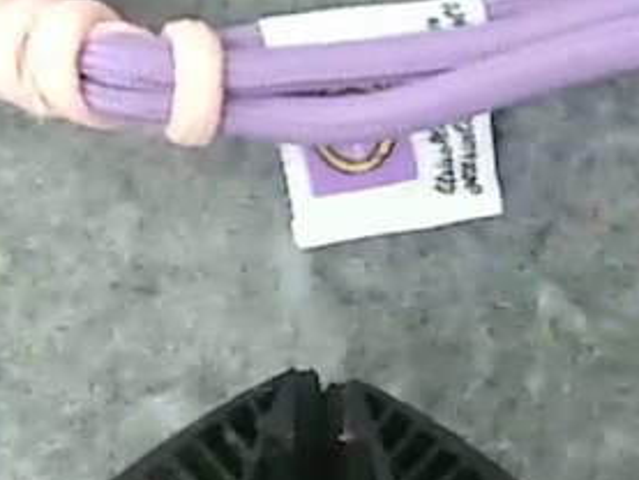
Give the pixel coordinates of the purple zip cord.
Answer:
(522, 54)

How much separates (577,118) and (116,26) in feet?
0.199

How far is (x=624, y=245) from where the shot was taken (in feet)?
0.442

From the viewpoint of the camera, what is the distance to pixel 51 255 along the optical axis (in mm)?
147

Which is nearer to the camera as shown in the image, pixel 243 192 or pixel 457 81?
pixel 457 81

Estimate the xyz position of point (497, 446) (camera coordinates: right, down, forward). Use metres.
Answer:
(0.023, 0.027, 0.135)

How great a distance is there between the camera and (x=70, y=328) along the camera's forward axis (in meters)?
0.146

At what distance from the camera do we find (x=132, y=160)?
147 millimetres

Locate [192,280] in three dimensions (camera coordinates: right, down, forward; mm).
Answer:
(-17, 6, 144)

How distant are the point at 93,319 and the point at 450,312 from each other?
4.9 cm

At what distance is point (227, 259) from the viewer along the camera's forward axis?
0.471 feet

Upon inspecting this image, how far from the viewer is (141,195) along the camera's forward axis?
0.480 feet

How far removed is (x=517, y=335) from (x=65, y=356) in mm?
61

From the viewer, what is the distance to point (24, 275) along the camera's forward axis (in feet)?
0.484

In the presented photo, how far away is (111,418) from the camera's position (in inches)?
5.64

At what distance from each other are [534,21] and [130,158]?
0.194ft
